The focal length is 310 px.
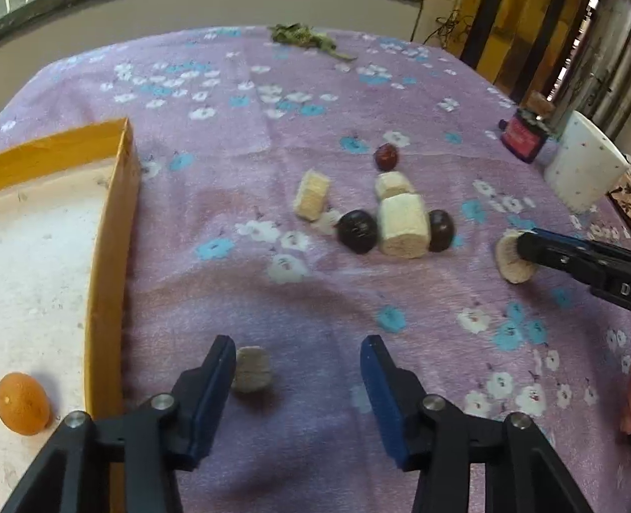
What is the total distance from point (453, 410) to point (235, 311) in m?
0.114

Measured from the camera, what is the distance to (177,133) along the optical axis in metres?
0.231

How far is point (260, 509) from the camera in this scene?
99 millimetres

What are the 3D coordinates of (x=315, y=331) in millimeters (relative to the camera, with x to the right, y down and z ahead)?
(0, 38, 154)

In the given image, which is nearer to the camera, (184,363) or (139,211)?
(184,363)

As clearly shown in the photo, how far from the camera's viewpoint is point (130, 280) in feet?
0.494

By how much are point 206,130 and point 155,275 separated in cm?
14.5

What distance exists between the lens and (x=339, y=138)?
0.255 m

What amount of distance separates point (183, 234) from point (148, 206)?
3.9cm

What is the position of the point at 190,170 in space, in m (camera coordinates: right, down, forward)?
(-0.090, -0.063, 0.205)

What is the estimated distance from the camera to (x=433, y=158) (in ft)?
0.874

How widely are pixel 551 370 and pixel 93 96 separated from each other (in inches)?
20.21

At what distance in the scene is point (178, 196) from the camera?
0.625 feet

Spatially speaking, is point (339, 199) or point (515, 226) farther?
point (515, 226)

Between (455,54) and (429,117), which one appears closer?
(429,117)

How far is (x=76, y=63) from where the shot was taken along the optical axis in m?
0.311

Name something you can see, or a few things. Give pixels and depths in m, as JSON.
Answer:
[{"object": "small pale chunk", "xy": [250, 370], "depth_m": 0.126}, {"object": "red date", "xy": [386, 156], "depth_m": 0.230}, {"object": "yellow tray", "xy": [105, 268], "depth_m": 0.119}]

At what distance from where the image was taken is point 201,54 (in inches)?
13.78
